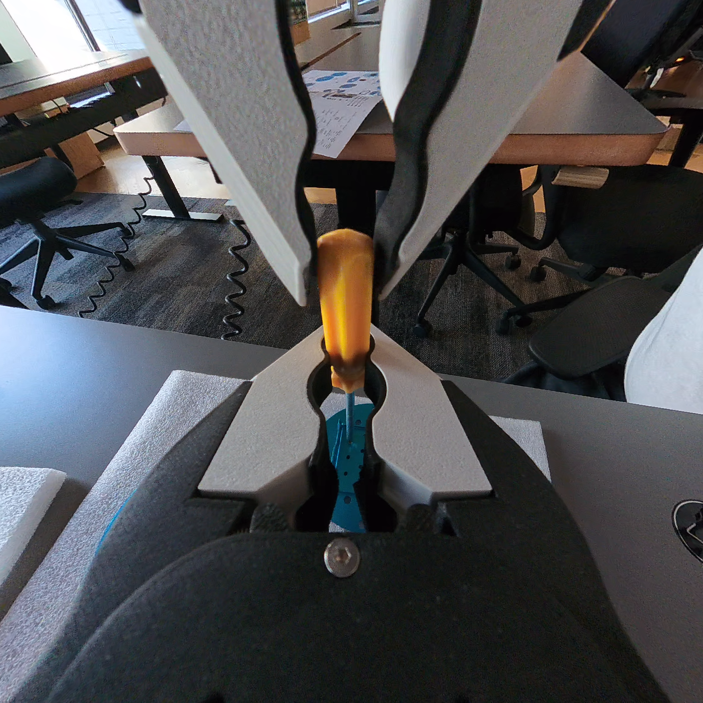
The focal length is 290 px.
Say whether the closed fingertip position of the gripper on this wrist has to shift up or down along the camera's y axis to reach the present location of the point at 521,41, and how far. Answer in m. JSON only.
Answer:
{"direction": "up", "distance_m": 0.038}

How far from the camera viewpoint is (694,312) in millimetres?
252

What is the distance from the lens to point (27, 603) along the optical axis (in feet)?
0.515

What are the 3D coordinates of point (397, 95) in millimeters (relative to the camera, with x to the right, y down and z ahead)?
(13, -70, 81)

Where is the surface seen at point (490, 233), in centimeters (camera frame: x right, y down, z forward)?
(42.3, -36.2, 90.0)

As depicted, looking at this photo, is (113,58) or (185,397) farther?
(113,58)

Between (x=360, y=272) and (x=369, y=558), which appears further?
(x=360, y=272)

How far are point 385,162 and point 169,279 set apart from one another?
1.480m

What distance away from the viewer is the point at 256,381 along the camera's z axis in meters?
0.095

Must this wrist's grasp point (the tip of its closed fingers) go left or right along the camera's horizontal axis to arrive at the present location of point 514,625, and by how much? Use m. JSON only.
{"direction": "right", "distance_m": 0.024}

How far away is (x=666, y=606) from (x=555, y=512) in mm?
159

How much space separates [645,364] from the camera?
288 millimetres

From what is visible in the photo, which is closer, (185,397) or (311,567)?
(311,567)

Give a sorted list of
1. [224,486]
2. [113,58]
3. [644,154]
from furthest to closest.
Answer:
[113,58] > [644,154] > [224,486]

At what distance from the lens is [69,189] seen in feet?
4.268

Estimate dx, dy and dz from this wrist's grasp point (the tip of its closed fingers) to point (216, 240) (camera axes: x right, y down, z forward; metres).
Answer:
(-0.788, -0.635, 1.571)

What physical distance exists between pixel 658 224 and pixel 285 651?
110.1 cm

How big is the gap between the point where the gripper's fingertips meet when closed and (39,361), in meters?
0.312

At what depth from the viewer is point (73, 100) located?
1.071 meters

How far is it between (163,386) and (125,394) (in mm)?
30

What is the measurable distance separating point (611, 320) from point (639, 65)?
2.015ft

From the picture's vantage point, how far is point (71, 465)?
20.6cm

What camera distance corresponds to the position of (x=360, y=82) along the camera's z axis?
558 mm

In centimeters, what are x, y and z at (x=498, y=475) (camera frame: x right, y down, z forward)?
(3.3, 2.8, 6.7)

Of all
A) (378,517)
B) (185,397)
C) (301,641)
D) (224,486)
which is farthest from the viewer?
(185,397)

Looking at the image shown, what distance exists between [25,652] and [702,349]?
0.478 meters

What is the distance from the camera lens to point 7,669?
141mm
